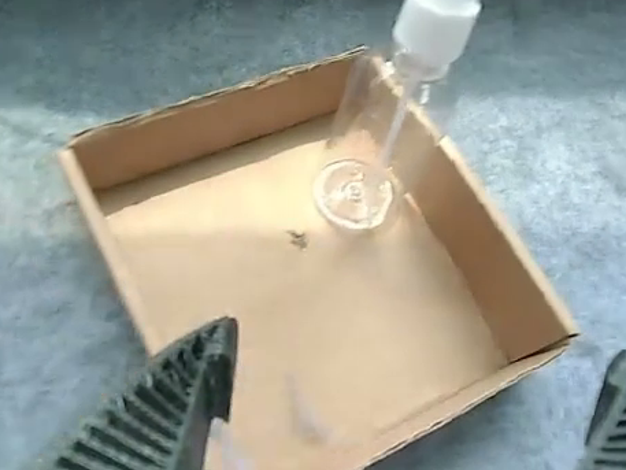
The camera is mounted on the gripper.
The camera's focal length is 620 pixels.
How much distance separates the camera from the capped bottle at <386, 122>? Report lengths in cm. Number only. 23.9
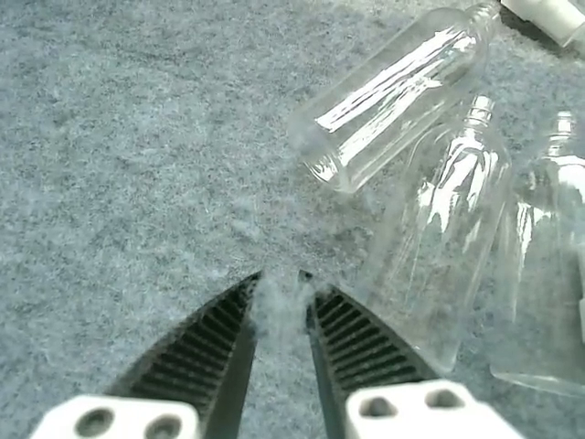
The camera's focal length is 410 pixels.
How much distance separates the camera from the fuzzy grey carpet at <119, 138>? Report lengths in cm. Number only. 20.6
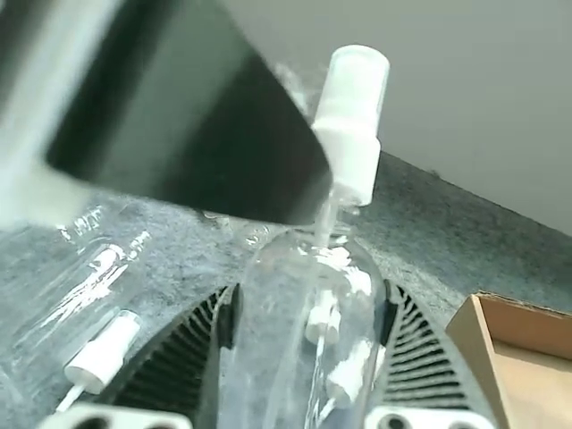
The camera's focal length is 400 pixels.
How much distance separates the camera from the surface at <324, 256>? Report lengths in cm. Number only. 11.6
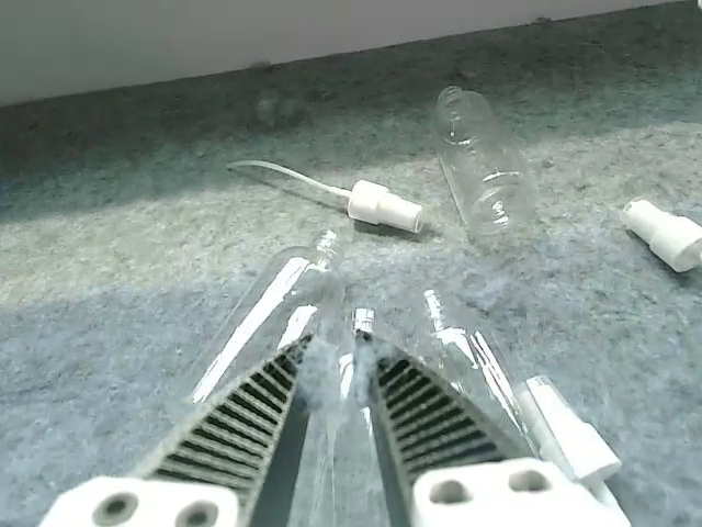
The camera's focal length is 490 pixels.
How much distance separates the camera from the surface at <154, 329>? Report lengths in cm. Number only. 26.2
